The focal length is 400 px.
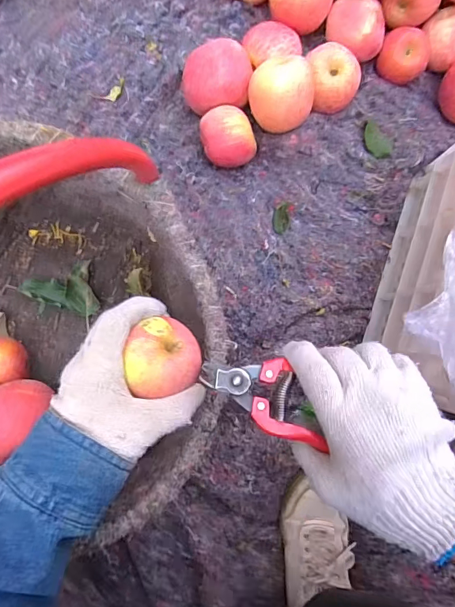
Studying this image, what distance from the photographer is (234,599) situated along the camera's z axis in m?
0.487

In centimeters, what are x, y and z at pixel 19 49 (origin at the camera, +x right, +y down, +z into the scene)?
(-30.2, -37.0, 57.9)

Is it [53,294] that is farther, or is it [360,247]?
[360,247]

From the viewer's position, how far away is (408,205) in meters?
0.577

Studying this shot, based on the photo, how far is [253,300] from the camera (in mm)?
531

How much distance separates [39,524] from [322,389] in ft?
0.639

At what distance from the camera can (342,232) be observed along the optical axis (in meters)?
0.558

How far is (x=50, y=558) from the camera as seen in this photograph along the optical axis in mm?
241

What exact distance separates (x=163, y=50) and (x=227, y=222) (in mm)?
281

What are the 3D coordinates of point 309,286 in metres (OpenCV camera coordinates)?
(0.113, -0.023, 0.549)

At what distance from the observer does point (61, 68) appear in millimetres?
572

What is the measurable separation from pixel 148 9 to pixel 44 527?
666 mm

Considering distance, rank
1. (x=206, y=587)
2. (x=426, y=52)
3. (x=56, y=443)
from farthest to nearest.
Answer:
(x=426, y=52) → (x=206, y=587) → (x=56, y=443)

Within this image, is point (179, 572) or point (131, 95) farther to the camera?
point (131, 95)

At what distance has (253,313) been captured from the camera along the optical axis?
20.80 inches

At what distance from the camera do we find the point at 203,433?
0.351 meters

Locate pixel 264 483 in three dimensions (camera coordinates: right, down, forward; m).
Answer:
(0.047, 0.229, 0.507)

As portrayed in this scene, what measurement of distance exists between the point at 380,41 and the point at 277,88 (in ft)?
0.610

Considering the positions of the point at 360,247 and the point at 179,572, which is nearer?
the point at 179,572

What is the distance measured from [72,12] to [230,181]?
0.350 meters

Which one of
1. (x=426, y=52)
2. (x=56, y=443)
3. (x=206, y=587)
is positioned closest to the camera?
(x=56, y=443)

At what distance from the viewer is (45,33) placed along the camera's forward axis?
0.582 metres

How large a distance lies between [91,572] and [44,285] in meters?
0.361
